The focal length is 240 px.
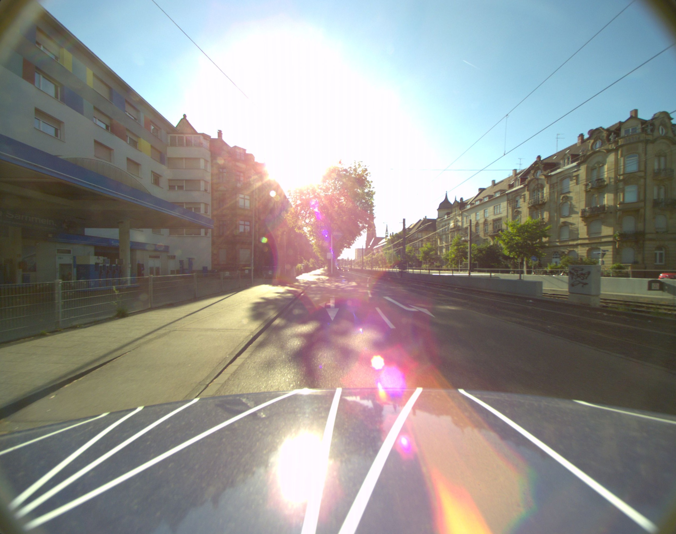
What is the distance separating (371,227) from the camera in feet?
142

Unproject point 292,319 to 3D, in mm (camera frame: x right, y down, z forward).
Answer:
(-1536, 1629, 7800)

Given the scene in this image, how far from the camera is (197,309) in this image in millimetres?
8375

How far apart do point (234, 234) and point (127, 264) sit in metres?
16.7

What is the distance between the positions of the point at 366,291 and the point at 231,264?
22.7m

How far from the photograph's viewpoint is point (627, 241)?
2893 cm

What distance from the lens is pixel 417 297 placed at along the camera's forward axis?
1168cm

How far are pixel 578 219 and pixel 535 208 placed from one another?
26.0ft

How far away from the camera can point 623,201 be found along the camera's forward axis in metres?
28.6

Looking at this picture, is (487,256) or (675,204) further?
(487,256)

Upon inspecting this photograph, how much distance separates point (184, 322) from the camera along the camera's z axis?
6.62 m

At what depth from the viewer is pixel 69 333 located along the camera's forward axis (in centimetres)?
513

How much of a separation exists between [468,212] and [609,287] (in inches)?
2047

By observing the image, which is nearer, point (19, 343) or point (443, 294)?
point (19, 343)

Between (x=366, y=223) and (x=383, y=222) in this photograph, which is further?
(x=366, y=223)

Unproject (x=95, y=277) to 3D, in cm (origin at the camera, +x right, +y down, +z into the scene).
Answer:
(-1321, 42, 1285)

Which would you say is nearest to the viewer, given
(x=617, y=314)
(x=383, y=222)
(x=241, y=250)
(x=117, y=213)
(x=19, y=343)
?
(x=19, y=343)

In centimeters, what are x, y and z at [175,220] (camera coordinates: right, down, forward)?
(-965, -292, 1400)

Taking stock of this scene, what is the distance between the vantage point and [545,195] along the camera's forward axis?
1536 inches

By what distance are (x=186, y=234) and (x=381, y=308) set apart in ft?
97.6

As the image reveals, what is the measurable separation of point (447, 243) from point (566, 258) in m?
42.1

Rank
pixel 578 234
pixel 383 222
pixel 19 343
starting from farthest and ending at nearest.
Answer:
pixel 578 234 > pixel 383 222 > pixel 19 343

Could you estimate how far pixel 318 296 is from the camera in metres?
13.5
